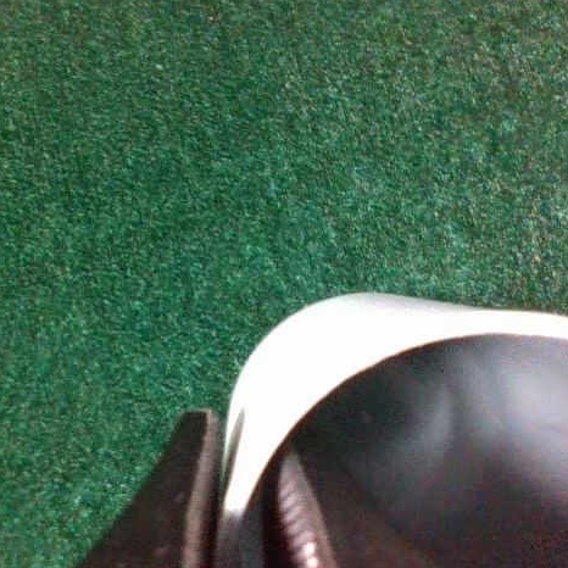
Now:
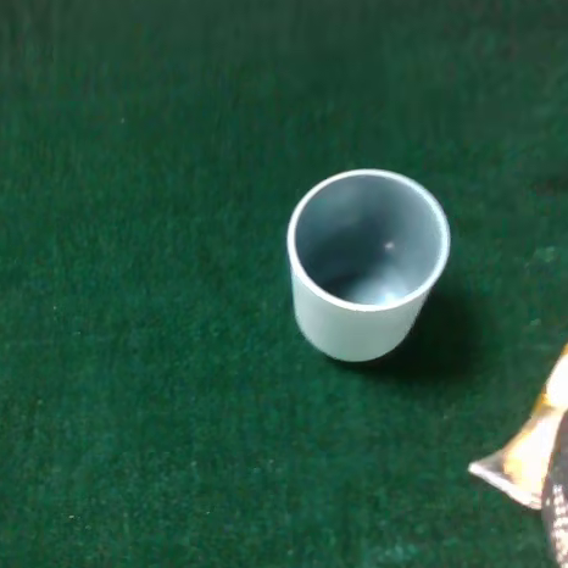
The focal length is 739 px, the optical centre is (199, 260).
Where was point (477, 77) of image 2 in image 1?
out of view
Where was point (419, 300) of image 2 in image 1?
out of view
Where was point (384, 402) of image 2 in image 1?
out of view
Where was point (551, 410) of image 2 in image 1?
out of view
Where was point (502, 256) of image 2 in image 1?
out of view
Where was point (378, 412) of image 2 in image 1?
out of view
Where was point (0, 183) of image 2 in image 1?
out of view
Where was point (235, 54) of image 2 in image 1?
out of view
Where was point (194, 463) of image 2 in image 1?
out of view
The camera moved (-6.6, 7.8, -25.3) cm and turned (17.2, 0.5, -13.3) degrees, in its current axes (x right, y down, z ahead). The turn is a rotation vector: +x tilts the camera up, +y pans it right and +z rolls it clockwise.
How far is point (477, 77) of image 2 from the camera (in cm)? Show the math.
In image 1: out of view, so can't triangulate
Depth ~ 47.9 cm
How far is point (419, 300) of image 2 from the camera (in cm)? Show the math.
In image 1: out of view, so can't triangulate
Depth ~ 33.7 cm
